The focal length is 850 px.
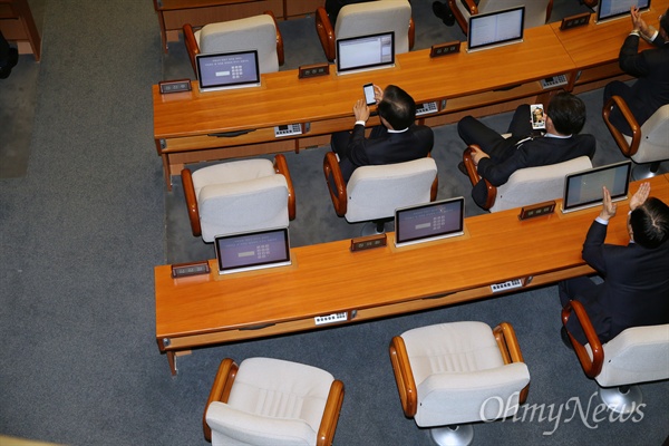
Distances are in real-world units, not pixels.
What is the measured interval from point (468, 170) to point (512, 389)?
181cm

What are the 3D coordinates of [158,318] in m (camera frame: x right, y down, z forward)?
(-0.92, 0.50, 4.43)

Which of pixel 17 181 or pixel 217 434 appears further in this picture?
pixel 17 181

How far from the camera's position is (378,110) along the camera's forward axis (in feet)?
16.9

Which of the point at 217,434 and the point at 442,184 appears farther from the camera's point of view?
the point at 442,184

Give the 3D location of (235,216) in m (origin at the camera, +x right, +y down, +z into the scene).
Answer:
(-0.57, -0.04, 4.90)

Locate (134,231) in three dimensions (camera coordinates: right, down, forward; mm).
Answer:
(-1323, 55, 5586)

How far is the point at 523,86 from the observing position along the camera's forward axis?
19.4 ft

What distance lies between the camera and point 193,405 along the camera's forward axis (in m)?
4.85

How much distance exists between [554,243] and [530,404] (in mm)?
946

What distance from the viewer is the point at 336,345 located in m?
5.14

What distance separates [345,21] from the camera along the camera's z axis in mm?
5742

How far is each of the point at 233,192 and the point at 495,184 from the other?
1.60 meters

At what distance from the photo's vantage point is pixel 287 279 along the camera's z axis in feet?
15.2

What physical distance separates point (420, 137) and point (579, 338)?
1505 mm

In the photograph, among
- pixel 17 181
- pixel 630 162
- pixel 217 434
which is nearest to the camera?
pixel 217 434

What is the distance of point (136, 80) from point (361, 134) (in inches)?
85.9

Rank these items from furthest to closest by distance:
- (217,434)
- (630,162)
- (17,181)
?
1. (17,181)
2. (630,162)
3. (217,434)

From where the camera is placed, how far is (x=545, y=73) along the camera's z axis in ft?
18.8

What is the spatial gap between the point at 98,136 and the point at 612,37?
3.72m

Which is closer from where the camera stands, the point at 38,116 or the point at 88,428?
the point at 88,428

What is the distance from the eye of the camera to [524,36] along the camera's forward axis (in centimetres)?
593

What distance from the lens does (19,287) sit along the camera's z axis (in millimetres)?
5301
